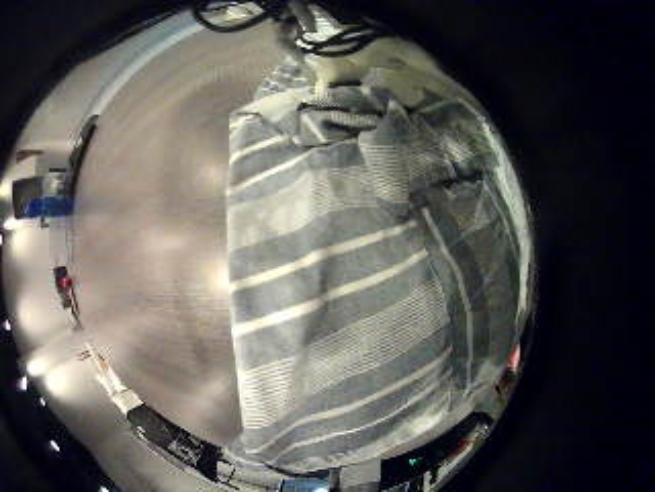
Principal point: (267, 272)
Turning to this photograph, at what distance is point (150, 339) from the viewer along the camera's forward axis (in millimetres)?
143

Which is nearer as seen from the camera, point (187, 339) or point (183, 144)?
point (183, 144)

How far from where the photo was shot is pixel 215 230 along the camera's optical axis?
0.09 metres

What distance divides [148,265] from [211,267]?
0.07m

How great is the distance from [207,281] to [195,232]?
1.37 inches

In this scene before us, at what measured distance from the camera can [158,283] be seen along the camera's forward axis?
118 millimetres

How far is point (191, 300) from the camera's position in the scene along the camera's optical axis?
0.357ft

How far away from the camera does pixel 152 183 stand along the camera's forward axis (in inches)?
4.05

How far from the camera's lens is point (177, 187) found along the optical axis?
3.77 inches

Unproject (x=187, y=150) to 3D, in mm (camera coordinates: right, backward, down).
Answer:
(-60, -88, -93)

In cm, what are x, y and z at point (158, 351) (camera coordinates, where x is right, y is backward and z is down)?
(-12.6, -14.2, 9.2)

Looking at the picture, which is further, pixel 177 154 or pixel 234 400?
pixel 234 400

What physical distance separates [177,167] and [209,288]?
0.321ft

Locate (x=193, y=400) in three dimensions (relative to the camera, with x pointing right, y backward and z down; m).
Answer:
(-0.094, -0.147, 0.164)

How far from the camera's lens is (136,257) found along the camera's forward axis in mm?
124

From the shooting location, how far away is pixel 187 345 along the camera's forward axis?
122 millimetres

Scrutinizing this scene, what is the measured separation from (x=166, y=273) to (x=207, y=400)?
149mm

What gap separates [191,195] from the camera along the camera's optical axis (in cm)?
9.3

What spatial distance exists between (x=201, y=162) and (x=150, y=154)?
0.08 metres

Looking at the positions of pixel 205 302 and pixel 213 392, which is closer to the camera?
pixel 205 302

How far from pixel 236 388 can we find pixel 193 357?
0.159 feet
